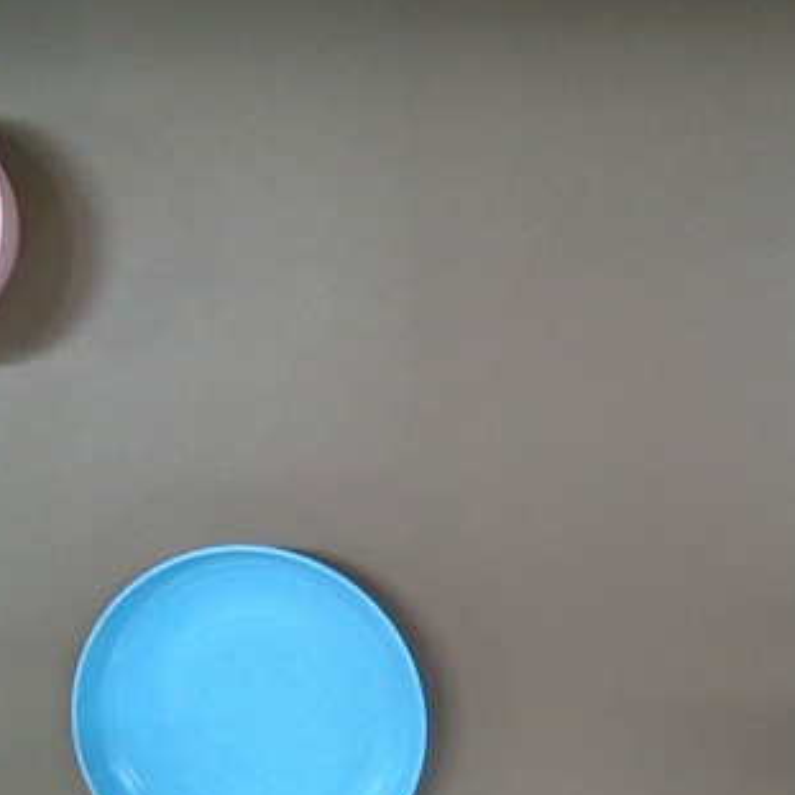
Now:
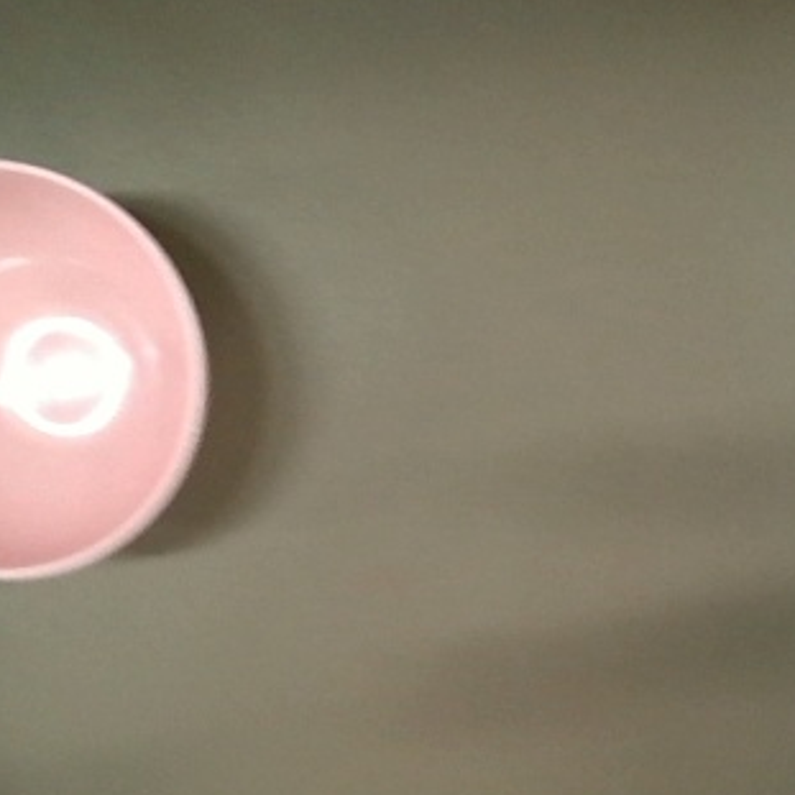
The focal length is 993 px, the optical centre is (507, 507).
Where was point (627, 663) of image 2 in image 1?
[295, 484]
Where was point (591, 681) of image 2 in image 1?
[269, 493]
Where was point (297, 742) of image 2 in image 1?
[62, 509]
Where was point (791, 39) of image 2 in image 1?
[450, 58]
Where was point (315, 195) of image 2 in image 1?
[117, 131]
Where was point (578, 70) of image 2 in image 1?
[302, 65]
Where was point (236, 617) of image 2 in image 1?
[31, 414]
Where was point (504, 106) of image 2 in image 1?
[249, 84]
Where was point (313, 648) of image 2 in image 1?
[80, 443]
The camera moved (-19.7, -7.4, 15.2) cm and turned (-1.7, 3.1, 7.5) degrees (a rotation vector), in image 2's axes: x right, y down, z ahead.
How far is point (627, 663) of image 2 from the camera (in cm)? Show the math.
Match in image 1: (295, 484)
Lens distortion: small
With the camera's turn undone = (295, 484) rotated by (1.7, -3.1, -7.5) degrees = (235, 486)
Shift in x = 235 - 627 = -392 px
Pixels from centre = 235 - 507 = -272 px
Depth = (focal length * move right - pixels from centre * move ahead) / shift = (993 * (-19.7) - (-272) * 15.2) / (-392) = (-19562.1 - (-4134.4)) / (-392) = -15427.7 / (-392) = 39.4 cm
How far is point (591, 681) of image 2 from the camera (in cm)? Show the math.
Match in image 1: (269, 493)
Lens distortion: small
With the camera's turn undone = (269, 493) rotated by (1.7, -3.1, -7.5) degrees = (210, 498)
Shift in x = 210 - 591 = -381 px
Pixels from centre = 210 - 507 = -297 px
Depth = (focal length * move right - pixels from centre * move ahead) / shift = (993 * (-19.7) - (-297) * 15.2) / (-381) = (-19562.1 - (-4514.4)) / (-381) = -15047.7 / (-381) = 39.5 cm
